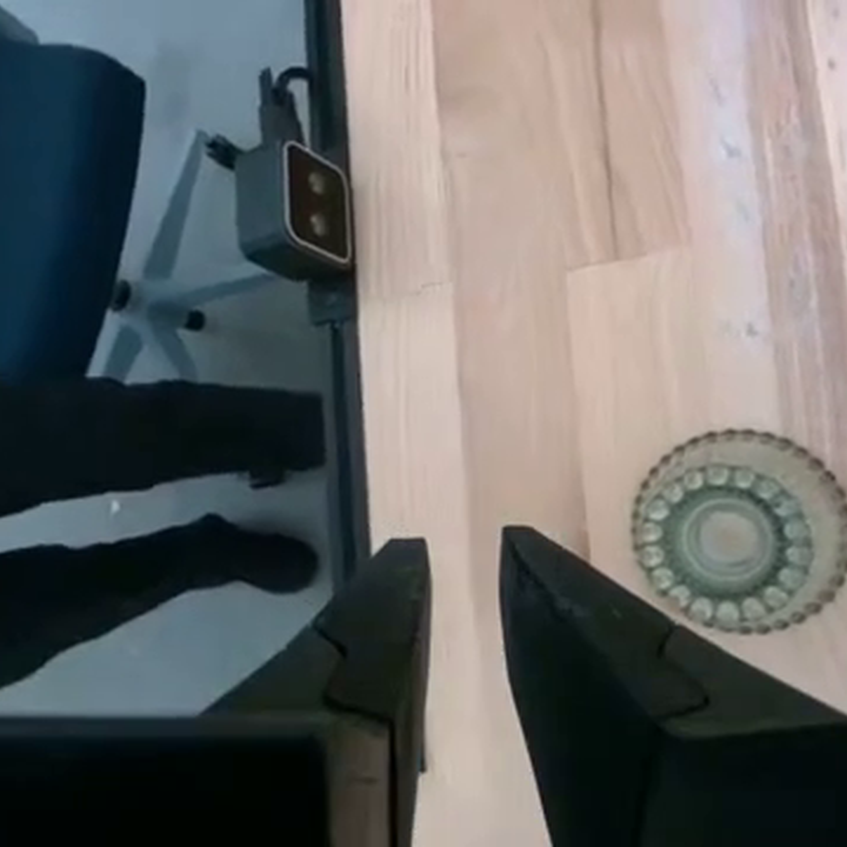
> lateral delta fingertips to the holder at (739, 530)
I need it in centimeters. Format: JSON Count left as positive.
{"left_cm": -7.3}
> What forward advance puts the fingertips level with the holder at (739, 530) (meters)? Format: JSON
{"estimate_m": 0.066}
